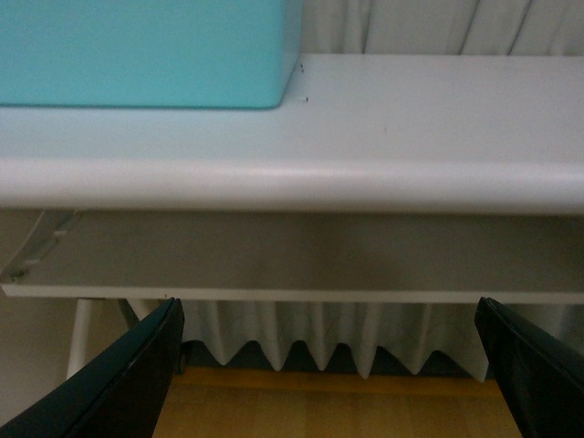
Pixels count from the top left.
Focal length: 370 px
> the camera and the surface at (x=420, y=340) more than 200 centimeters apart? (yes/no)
No
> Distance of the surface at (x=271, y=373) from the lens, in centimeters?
Approx. 85.8 centimeters
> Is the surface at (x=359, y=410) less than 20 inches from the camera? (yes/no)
No
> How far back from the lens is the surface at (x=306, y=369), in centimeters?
Approx. 86.6 centimeters
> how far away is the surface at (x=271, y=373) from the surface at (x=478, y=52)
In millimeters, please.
Approx. 756 millimeters
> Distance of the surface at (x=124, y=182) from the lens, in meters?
Approx. 0.200 meters
